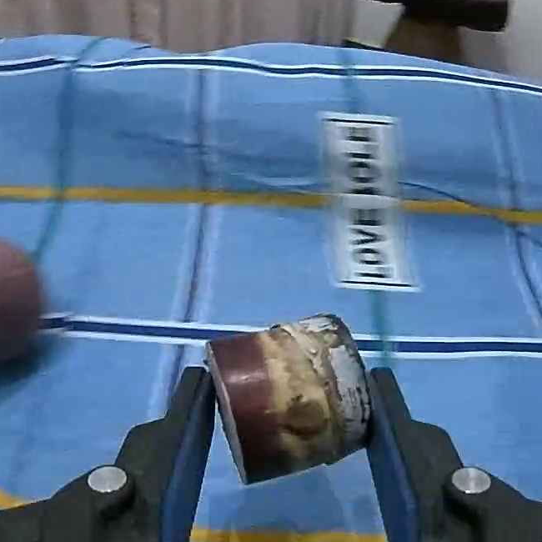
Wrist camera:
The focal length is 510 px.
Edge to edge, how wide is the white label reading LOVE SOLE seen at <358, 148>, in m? 0.032 metres
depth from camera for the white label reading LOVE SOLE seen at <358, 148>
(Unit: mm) 244 millimetres
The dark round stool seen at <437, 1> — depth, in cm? 158.9 centimetres
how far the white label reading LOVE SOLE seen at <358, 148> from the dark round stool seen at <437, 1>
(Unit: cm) 165.6 centimetres
